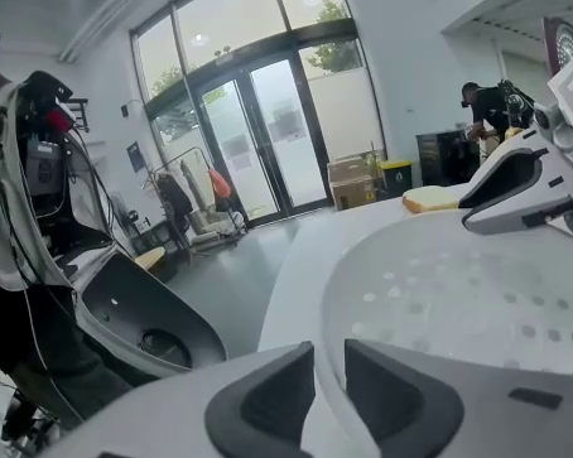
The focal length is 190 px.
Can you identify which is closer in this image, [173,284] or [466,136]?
[466,136]

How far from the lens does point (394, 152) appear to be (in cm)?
239.3

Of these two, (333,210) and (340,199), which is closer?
(340,199)

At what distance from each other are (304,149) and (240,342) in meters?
2.572

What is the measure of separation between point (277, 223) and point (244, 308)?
1730 millimetres

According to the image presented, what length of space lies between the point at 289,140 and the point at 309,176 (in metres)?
0.609

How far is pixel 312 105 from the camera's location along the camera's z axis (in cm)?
249.7

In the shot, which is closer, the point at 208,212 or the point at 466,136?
the point at 466,136

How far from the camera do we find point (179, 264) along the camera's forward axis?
10.087 feet

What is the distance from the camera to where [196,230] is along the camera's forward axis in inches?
136.46

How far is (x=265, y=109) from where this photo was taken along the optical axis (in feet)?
8.627

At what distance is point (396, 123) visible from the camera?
217.4cm

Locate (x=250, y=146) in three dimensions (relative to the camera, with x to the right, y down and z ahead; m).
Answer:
(-0.571, -1.248, 2.871)

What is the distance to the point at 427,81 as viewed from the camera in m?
1.821

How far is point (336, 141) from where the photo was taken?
2.637 m

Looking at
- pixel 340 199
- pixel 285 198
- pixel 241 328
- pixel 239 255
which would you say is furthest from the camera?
pixel 285 198

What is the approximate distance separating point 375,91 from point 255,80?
5.585ft

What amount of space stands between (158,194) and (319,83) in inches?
107.72

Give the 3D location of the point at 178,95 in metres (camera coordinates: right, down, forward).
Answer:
(-1.794, -2.130, 2.671)

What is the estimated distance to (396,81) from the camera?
1.951 metres

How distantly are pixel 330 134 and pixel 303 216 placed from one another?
1307 mm

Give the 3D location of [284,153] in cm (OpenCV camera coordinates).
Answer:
(-5.1, -114.1, 283.1)

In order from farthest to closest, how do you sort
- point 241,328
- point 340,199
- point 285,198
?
point 285,198, point 340,199, point 241,328
